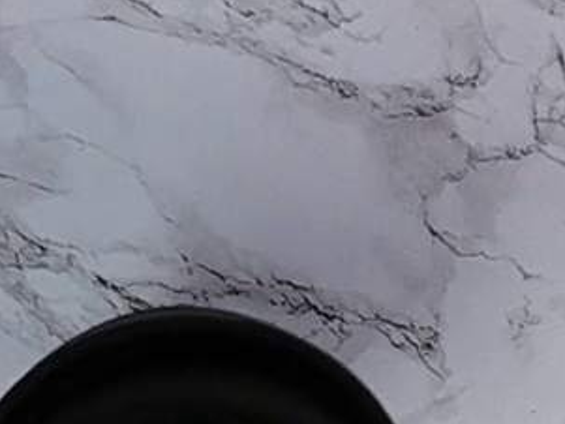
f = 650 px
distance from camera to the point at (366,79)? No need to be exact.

Maybe 0.24 m.

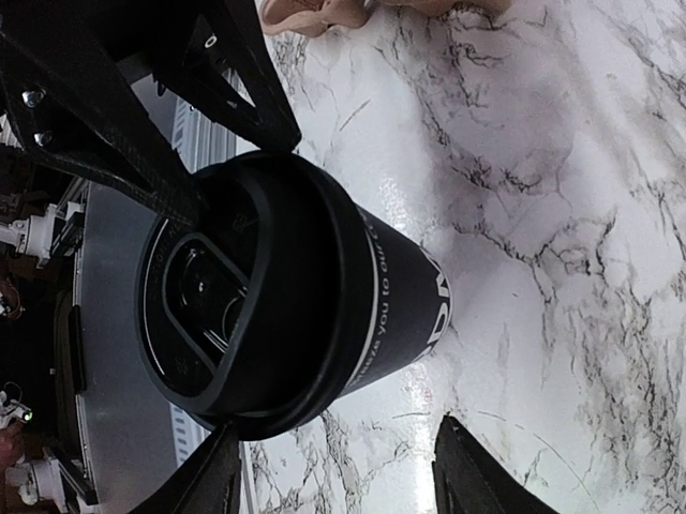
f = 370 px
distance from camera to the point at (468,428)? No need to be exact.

Maybe 0.16 m.

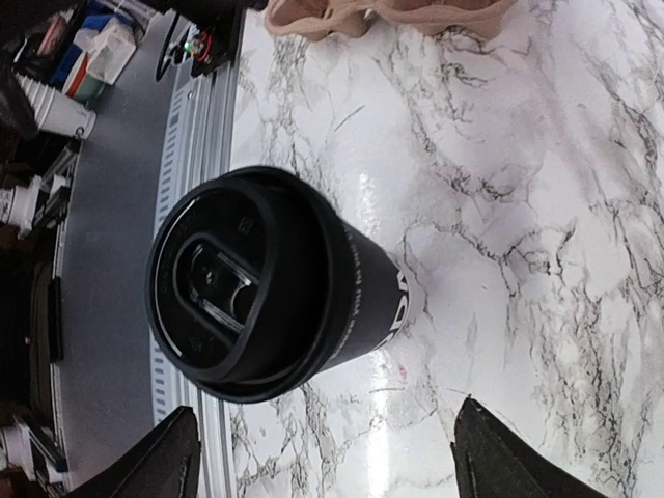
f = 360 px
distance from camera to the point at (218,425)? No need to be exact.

Maybe 0.27 m.

